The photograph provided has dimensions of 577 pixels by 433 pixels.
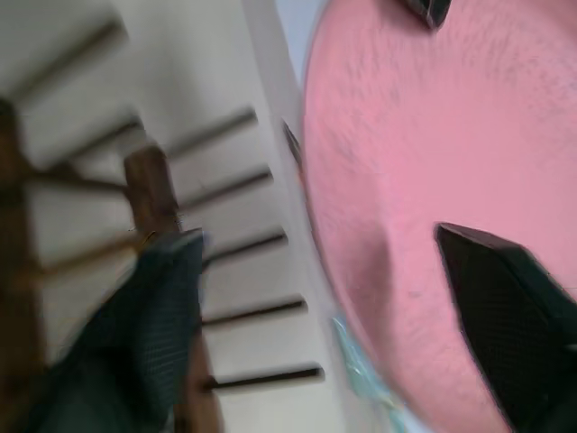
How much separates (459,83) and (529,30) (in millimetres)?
55

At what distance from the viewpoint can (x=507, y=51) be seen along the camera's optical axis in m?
0.166

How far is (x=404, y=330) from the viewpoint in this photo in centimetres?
11.3

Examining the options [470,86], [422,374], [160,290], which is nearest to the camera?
[160,290]

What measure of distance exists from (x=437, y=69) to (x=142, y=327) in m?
0.148

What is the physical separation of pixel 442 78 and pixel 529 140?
0.176 feet

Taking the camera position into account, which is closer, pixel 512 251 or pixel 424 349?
pixel 512 251

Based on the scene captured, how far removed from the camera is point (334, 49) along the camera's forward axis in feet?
0.396

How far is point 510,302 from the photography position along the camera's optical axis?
0.071 meters

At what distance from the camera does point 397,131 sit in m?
0.132

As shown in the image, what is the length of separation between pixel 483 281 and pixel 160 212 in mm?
186

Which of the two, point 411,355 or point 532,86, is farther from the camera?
point 532,86

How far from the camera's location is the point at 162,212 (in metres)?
0.222

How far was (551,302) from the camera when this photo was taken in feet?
0.207

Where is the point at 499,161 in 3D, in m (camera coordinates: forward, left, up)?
(0.153, -0.093, 0.024)

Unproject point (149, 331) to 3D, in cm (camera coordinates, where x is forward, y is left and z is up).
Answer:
(6.5, 2.5, -2.1)

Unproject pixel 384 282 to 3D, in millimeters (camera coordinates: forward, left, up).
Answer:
(115, -33, -22)

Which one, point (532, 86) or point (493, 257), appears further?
point (532, 86)

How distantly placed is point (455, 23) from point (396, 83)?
0.047 meters

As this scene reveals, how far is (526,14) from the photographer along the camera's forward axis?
171 mm

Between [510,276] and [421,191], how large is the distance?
0.069m

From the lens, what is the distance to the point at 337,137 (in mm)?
115

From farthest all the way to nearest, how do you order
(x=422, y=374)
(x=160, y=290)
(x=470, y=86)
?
(x=470, y=86) → (x=422, y=374) → (x=160, y=290)
